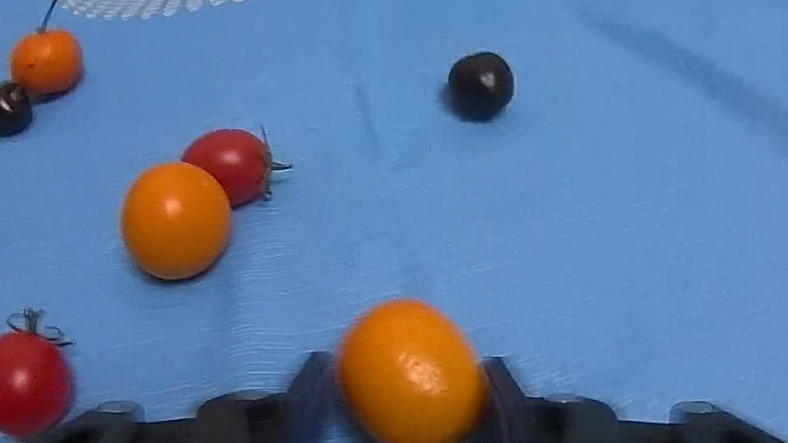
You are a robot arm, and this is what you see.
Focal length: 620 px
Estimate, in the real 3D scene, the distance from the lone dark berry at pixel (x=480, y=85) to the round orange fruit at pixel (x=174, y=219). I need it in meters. 0.129 m
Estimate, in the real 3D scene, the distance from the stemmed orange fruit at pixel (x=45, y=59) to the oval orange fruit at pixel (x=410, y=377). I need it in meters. 0.253 m
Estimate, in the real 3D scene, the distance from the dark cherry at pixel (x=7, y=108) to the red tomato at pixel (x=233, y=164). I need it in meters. 0.142 m
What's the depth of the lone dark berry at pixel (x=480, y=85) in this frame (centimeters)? 24.1 cm
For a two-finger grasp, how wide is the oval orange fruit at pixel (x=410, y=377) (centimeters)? 3.5 cm
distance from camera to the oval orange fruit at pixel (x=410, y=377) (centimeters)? 12.4 cm
